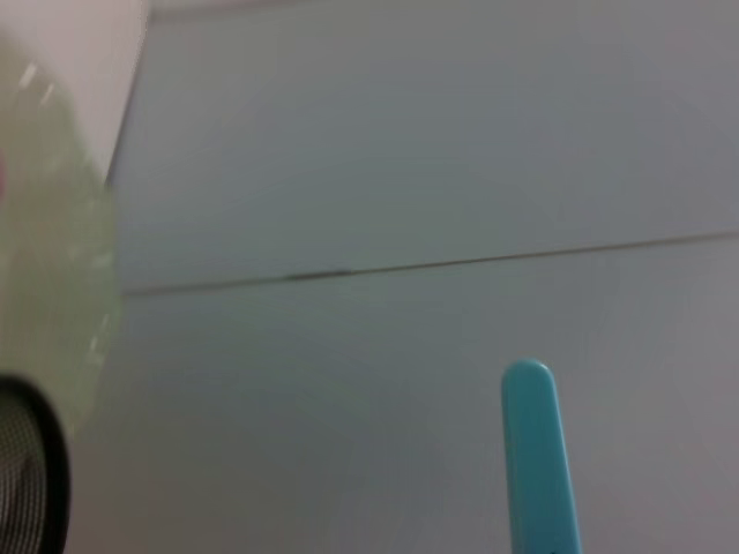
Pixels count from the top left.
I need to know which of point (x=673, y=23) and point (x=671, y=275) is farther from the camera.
Point (x=673, y=23)
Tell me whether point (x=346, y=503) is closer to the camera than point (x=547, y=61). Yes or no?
Yes
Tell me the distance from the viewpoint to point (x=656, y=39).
About 25.9 inches
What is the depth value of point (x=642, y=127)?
About 22.9 inches
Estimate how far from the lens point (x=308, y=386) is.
About 17.9 inches
